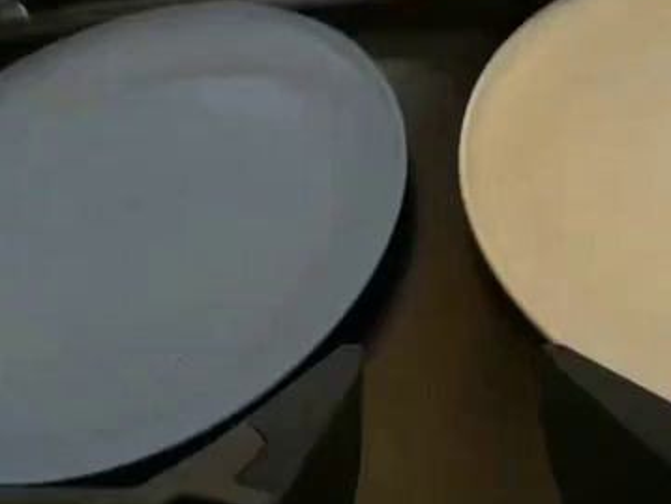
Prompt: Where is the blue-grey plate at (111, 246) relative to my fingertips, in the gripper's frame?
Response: left by 0.139 m, down by 0.032 m, forward by 0.165 m

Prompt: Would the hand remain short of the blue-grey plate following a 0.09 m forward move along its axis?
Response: yep

